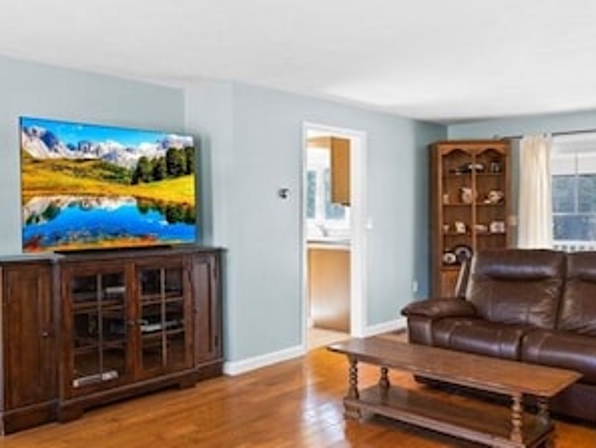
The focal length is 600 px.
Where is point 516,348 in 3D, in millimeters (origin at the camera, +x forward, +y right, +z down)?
(4056, 1305, 766)

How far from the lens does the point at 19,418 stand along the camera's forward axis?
328 centimetres

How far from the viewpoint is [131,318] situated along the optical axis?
387cm

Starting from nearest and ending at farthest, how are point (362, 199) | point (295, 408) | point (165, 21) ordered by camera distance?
point (165, 21) → point (295, 408) → point (362, 199)

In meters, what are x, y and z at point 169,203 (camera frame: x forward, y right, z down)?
(4.42, -0.97, -0.15)

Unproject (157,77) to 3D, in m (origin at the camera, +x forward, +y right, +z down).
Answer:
(4.44, -1.07, -1.11)

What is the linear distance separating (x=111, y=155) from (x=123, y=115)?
0.49 meters

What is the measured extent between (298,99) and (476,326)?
7.64 ft

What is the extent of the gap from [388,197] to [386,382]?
299 centimetres

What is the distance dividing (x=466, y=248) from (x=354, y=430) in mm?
4051

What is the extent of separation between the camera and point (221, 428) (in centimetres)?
350

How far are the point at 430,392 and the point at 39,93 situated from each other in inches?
127

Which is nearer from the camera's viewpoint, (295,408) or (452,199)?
(295,408)

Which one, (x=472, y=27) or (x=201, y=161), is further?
(x=201, y=161)

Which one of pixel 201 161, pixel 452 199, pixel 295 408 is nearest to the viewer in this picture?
pixel 295 408

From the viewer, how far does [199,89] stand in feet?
15.7

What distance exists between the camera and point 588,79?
17.0ft

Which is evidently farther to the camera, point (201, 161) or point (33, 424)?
point (201, 161)

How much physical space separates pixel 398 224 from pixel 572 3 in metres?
3.68

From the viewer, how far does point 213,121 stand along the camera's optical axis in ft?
15.5

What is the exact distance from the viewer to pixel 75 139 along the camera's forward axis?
151 inches

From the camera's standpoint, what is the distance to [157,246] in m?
4.39

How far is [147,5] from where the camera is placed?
9.40 feet
